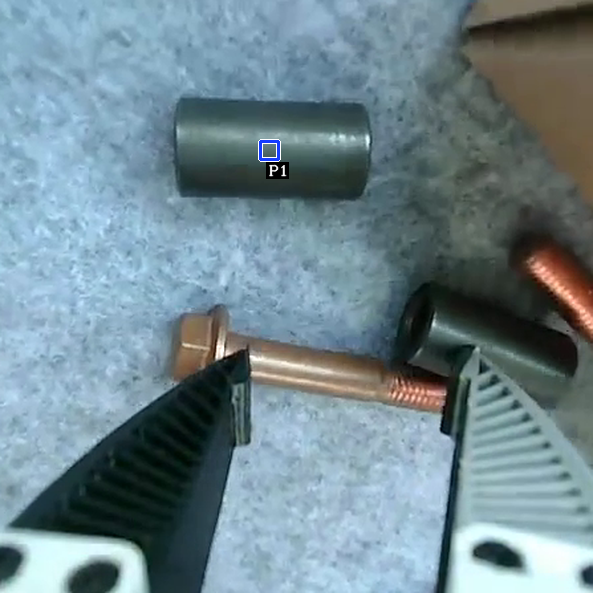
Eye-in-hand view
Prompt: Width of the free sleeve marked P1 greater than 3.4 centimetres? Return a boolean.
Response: False

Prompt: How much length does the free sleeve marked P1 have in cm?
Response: Approximately 3.3 centimetres

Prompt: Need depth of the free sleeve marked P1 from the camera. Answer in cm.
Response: Approximately 10.2 centimetres

